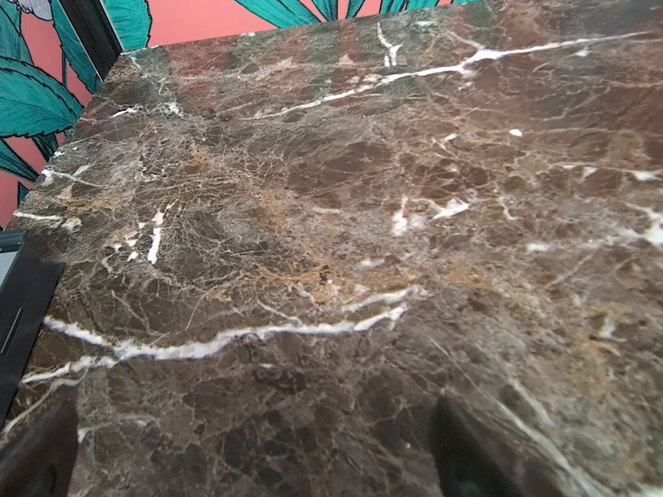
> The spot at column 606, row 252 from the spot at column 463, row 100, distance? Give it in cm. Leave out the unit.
12.4
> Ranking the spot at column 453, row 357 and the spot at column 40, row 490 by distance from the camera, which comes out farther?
spot at column 453, row 357
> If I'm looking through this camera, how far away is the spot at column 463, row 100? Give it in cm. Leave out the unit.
27.2
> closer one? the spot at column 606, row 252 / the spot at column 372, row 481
spot at column 372, row 481
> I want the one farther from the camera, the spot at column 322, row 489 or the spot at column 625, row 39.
spot at column 625, row 39
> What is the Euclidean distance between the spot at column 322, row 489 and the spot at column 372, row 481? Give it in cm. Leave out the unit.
1.9
